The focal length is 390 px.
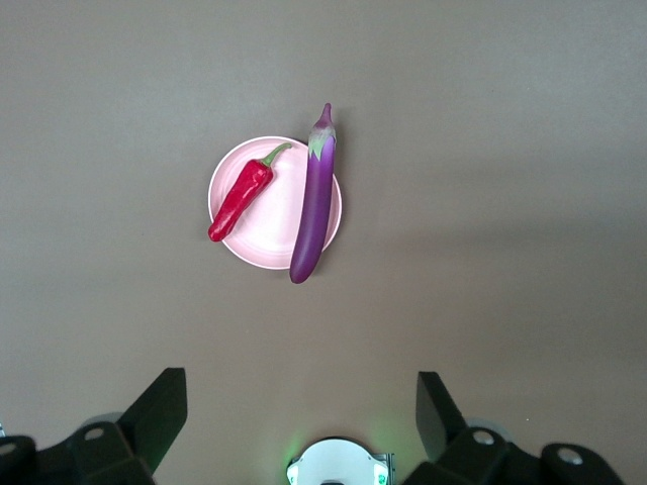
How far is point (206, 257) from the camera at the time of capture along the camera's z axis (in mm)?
634

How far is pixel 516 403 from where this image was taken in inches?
26.42

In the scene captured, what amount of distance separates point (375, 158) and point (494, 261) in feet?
0.802

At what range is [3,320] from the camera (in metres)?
0.688

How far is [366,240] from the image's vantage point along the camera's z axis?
609 millimetres

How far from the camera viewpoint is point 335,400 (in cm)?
69.3

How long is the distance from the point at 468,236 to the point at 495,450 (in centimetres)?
53.1

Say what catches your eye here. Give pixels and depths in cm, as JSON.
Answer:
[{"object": "tabletop", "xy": [505, 153], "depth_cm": 56.0}, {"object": "pink plate", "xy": [274, 227], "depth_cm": 60.6}]

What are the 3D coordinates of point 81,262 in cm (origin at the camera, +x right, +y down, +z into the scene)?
(-40.9, 2.6, 64.9)

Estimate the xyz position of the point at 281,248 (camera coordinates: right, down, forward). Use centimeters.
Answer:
(-7.0, 0.2, 61.3)

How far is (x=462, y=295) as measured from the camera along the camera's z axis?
62.3cm

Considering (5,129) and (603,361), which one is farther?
(603,361)

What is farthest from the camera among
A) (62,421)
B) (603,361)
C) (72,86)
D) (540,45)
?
(62,421)

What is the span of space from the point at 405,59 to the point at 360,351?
0.455m

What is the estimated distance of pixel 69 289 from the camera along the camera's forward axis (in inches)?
26.13

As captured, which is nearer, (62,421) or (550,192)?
(550,192)

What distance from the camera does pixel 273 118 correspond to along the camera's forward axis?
22.35 inches

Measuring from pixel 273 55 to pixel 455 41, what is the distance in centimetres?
24.9
